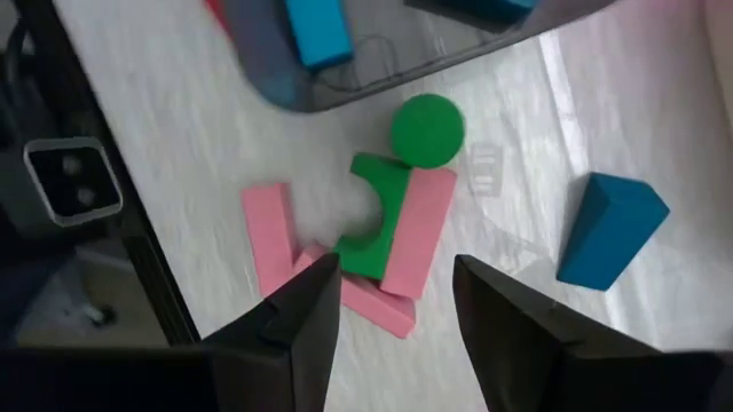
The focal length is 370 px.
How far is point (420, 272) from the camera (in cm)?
20.8
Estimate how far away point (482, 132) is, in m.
0.202
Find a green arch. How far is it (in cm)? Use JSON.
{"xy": [396, 204], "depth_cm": 19.4}
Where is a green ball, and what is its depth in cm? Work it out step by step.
Position in the image: (427, 127)
Opposite edges: (391, 131), (464, 131)
Apparent span = 464 - 391 = 73 px
Actual span ≈ 2.8 cm
Distance from the camera = focal length · actual span / apparent span = 370 · 2.8 / 73 = 14.2 cm
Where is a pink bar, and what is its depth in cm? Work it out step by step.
Position in the image: (418, 231)
Opposite edges: (397, 225), (440, 237)
Apparent span = √((440 - 397)² + (237 - 225)²) = 45 px
Actual span ≈ 2.4 cm
Distance from the camera = focal length · actual span / apparent span = 370 · 2.4 / 45 = 19.7 cm
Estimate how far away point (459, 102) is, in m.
0.201
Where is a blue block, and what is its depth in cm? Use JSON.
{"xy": [609, 226], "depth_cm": 18.9}
